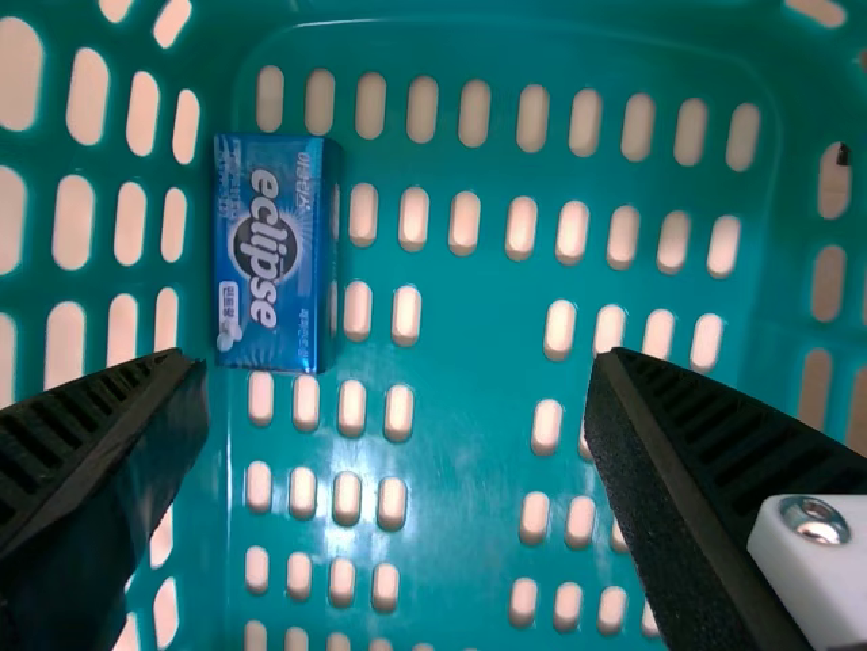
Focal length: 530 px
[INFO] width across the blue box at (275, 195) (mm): 39
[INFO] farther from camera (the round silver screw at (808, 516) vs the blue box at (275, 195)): blue box
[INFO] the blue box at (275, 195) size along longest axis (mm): 75
